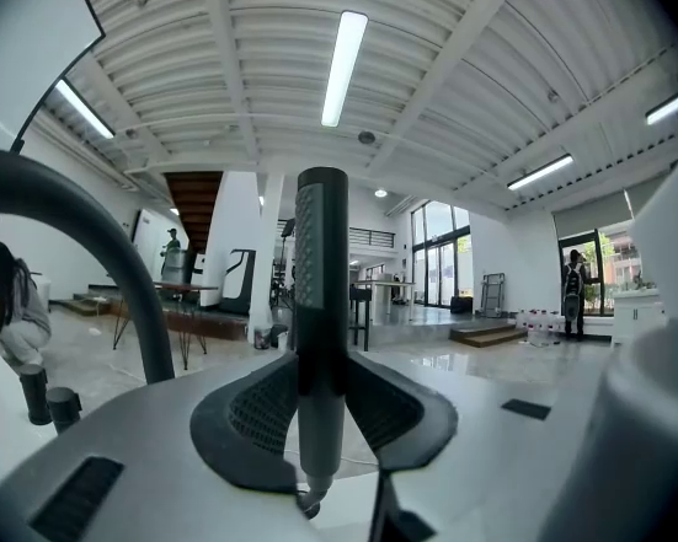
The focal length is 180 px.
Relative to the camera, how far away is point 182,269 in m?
2.968

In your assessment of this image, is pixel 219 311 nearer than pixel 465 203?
Yes

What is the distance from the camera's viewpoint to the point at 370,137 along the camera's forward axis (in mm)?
1809

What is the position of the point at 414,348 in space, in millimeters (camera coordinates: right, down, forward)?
(1157, 1189, 2678)

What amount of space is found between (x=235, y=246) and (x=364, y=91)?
3.085 m

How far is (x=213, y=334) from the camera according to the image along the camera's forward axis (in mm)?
2190

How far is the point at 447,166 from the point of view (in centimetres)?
266.6

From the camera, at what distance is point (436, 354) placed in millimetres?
2383

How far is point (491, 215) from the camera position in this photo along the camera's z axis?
3.690 meters

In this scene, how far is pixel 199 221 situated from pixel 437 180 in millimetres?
4986

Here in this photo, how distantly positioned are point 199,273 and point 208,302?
2.771ft

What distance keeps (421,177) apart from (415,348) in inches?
115.70

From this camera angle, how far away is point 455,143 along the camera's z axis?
2.117 m

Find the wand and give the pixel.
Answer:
[320, 306]

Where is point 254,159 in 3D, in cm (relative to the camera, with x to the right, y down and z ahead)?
(-130.3, -175.3, 243.1)

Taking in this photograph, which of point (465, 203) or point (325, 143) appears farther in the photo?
point (465, 203)

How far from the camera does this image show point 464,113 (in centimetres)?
159.2
